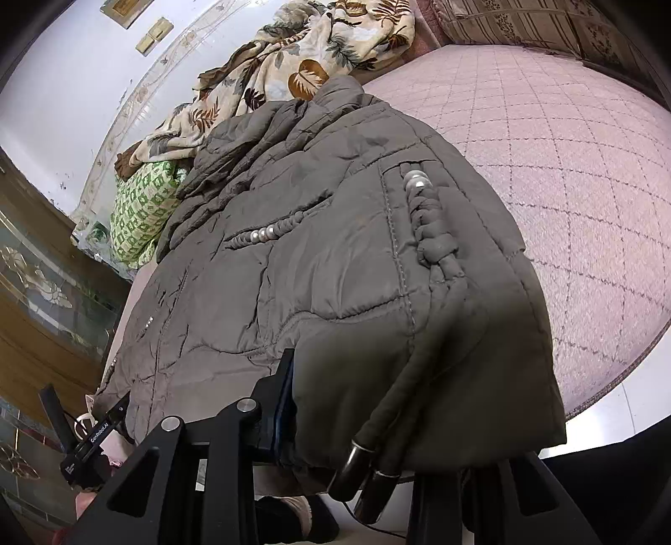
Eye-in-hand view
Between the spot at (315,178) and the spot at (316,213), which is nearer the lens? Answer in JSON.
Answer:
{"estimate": "spot at (316,213)"}
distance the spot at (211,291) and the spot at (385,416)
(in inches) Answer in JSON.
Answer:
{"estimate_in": 6.5}
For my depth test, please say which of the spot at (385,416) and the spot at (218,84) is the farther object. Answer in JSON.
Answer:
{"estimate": "spot at (218,84)"}
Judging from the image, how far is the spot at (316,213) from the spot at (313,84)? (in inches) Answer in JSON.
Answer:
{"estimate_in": 22.0}
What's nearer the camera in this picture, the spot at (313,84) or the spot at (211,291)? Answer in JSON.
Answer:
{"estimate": "spot at (211,291)"}
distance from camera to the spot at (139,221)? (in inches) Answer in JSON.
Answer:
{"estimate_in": 26.4}
